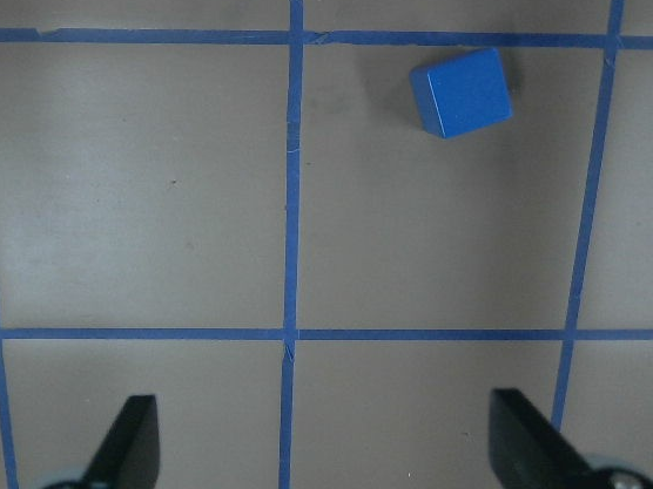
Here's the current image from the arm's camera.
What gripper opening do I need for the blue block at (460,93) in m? About 0.060 metres.
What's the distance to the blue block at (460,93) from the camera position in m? About 0.366 metres.
